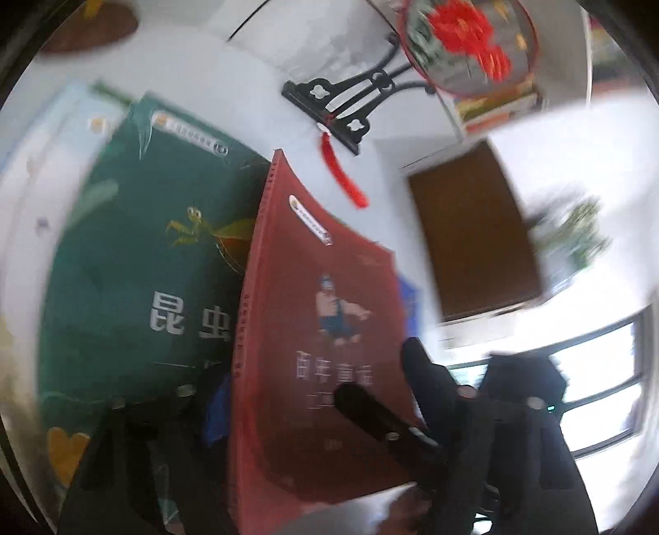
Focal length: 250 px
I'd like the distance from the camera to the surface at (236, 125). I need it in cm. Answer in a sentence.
Looking through the camera, the surface at (236, 125) is about 19.5 centimeters away.
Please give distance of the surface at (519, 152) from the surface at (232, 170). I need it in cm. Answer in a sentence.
The straight-line distance between the surface at (519, 152) and the surface at (232, 170) is 72.5 centimeters.
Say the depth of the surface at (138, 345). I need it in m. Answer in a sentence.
The depth of the surface at (138, 345) is 0.078 meters.
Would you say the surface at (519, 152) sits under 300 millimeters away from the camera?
No
